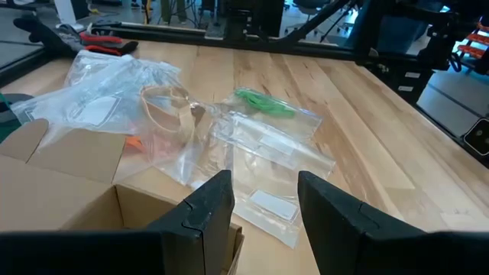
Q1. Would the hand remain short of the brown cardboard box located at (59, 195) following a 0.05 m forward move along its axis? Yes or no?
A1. yes

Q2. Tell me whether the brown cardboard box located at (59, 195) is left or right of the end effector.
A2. left

